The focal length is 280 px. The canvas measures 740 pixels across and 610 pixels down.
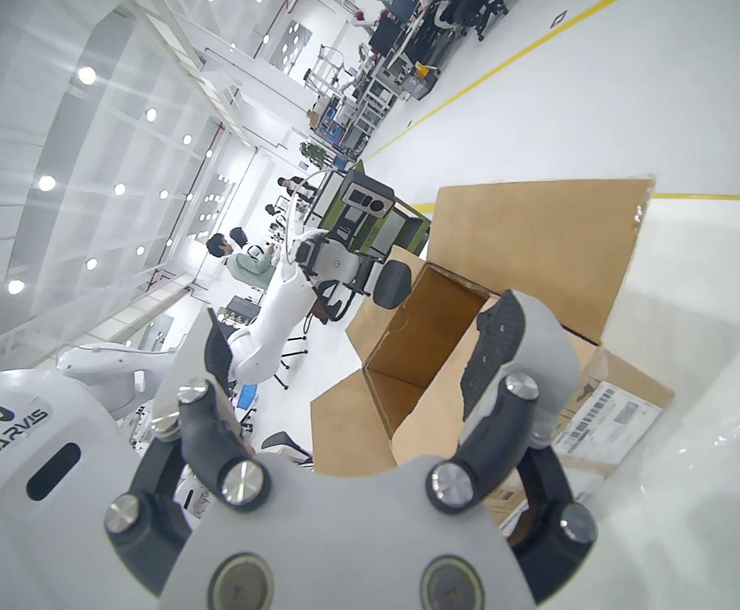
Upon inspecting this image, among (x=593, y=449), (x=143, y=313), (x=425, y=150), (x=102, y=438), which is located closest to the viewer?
(x=593, y=449)

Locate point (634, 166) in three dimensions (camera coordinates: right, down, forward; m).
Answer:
(1.026, -0.466, 0.913)

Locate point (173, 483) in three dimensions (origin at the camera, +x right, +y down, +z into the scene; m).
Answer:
(-0.050, 0.052, 0.071)

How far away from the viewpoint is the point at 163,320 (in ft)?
18.637

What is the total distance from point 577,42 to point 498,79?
2.510 feet

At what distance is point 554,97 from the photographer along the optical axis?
1.459m

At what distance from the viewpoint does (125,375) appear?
47.5cm

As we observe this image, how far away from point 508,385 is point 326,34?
7267 millimetres

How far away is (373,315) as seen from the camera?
0.558 m

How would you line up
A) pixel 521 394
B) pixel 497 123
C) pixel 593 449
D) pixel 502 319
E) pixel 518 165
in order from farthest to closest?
1. pixel 497 123
2. pixel 518 165
3. pixel 593 449
4. pixel 502 319
5. pixel 521 394

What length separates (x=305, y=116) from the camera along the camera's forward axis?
5.239m

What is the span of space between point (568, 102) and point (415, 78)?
2.765 metres

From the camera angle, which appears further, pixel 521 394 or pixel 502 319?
pixel 502 319

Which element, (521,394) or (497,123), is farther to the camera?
(497,123)

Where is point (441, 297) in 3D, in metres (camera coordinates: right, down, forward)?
(0.153, 0.009, 0.504)

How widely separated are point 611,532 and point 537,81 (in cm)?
234.9

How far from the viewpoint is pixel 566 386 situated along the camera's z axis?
7.5cm

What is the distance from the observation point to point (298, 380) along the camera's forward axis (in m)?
3.172

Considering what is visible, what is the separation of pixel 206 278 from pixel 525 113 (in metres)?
6.196

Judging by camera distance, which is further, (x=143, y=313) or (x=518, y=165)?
(x=143, y=313)

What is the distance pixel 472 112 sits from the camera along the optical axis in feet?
7.632

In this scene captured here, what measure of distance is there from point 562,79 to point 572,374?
7.144ft

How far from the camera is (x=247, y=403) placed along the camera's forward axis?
4093 millimetres
